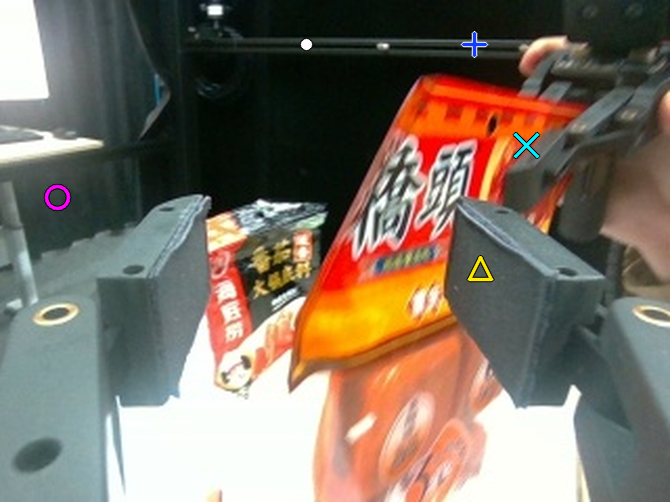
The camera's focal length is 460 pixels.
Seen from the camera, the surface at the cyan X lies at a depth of 19.3 centimetres.
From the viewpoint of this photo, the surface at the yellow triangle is 9.8 centimetres away.
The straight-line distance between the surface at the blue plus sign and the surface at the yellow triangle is 115.1 centimetres.
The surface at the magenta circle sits 223.4 centimetres from the camera.
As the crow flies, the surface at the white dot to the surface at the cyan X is 120.5 centimetres.
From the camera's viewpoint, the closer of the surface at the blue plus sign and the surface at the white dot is the surface at the blue plus sign.
